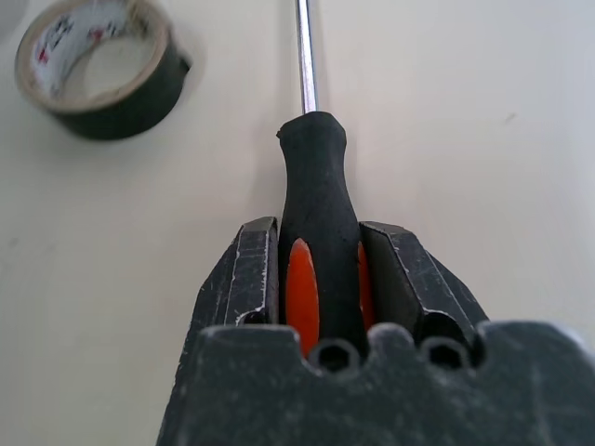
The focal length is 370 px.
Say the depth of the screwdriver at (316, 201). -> approx. 9.7 cm
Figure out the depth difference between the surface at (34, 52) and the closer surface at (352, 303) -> approx. 4.2 cm
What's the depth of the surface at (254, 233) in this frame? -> approx. 9.0 cm
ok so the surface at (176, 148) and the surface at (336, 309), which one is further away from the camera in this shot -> the surface at (176, 148)
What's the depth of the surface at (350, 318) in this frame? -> approx. 7.9 cm
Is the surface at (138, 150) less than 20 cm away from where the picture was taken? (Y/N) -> Y
